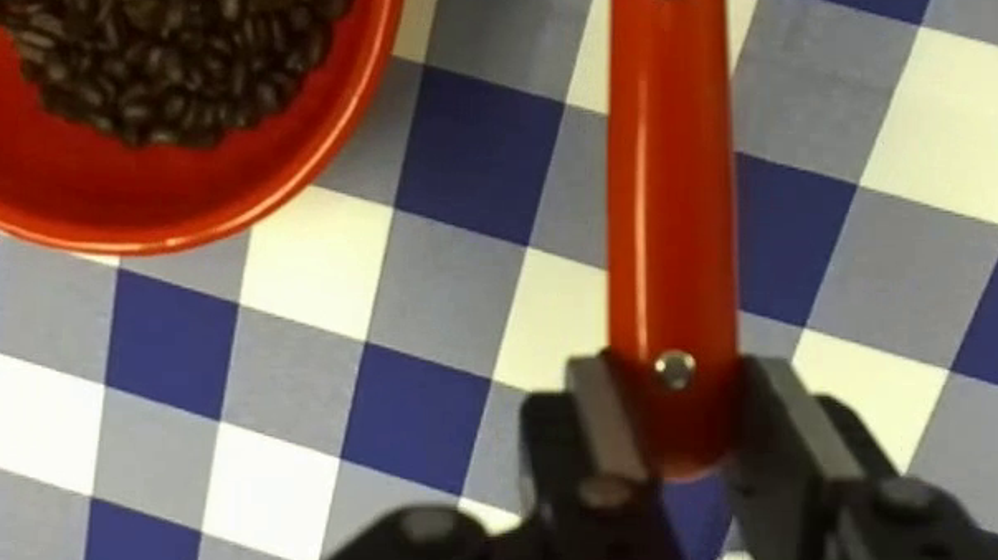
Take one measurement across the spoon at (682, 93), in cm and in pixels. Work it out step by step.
True span ≈ 1.6 cm
Edge pixels: (609, 95), (730, 93)
Span in the image = √((730 − 609)² + (95 − 93)²) = 121 px
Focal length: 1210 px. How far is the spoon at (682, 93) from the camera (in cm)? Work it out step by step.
Distance from the camera = focal length × true span / span in the image = 1210 × 1.6 / 121 = 16.0 cm
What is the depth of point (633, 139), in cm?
16.6
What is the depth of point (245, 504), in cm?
39.6
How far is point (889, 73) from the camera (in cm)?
30.9
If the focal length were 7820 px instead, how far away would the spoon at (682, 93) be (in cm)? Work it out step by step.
Distance from the camera = focal length × true span / span in the image = 7820 × 1.6 / 121 = 103.4 cm
